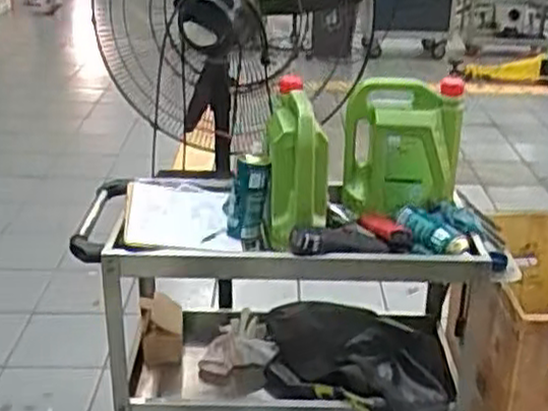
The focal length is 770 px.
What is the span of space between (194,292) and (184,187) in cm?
72.6

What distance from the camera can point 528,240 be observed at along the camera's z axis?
84.34 inches

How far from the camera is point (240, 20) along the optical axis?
156.9 cm

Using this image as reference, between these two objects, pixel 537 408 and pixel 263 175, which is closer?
pixel 263 175

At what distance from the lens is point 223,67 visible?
69.61 inches

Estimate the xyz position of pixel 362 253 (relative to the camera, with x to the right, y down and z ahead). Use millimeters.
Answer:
(163, 89, 1416)

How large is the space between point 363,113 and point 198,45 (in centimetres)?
38.4

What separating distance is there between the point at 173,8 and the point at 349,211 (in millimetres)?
559

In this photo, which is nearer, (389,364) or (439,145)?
(439,145)

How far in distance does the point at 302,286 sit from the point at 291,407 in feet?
1.50

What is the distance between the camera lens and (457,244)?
1.46m

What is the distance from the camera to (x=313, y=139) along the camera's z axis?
1.39 m

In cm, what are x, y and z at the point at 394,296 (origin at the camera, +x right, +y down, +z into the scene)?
(43.2, 32.5, 274.1)

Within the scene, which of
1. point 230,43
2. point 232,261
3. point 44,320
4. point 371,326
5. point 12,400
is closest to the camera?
point 232,261

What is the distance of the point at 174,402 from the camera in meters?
1.54

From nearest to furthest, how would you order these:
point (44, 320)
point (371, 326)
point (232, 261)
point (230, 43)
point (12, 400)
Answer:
point (232, 261) → point (230, 43) → point (371, 326) → point (12, 400) → point (44, 320)

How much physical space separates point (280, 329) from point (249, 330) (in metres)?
0.07

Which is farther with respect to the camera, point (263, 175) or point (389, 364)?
point (389, 364)

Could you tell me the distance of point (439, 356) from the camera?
1.76 meters

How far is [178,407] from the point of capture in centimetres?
152.6

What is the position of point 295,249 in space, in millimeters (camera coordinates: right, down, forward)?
(38, 79, 1375)

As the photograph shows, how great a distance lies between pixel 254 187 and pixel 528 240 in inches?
41.10

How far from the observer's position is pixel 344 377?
1.63 metres
